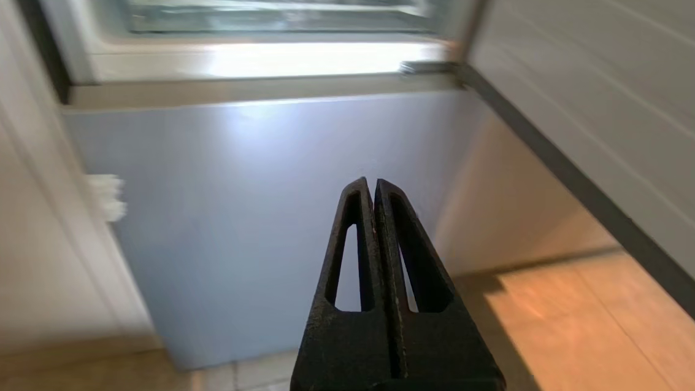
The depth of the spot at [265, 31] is 0.566 metres.
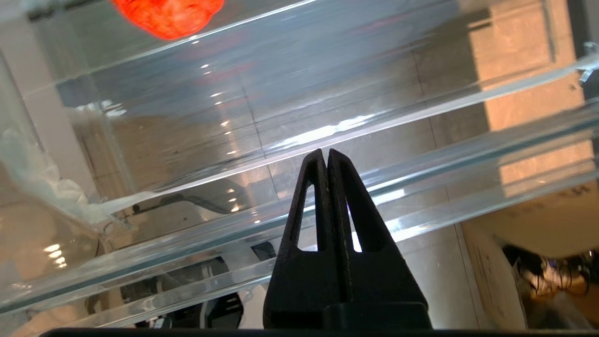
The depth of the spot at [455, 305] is 1.124 metres.
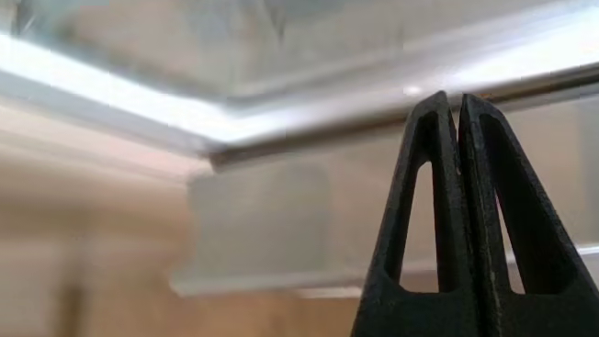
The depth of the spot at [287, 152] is 0.274 metres.
